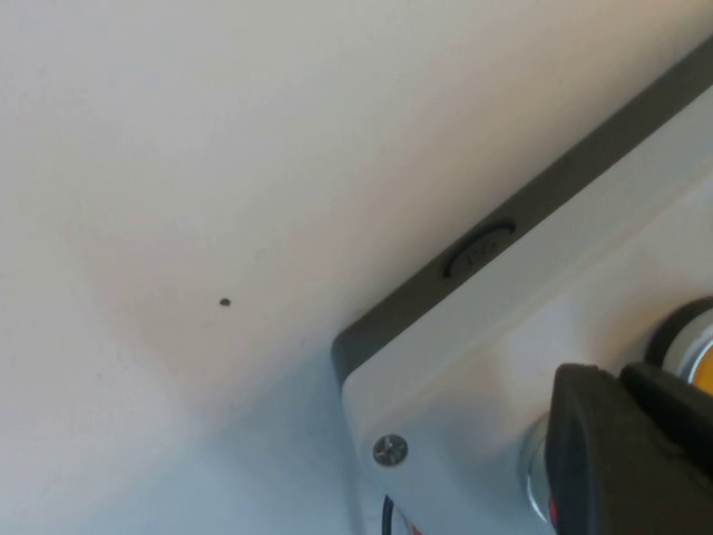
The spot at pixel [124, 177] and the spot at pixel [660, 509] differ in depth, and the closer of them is the spot at pixel [660, 509].
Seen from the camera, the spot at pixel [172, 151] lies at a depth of 17.9 cm.
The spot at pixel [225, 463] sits 19.8 cm from the camera.
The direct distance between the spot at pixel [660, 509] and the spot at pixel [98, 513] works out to 16.9 cm.
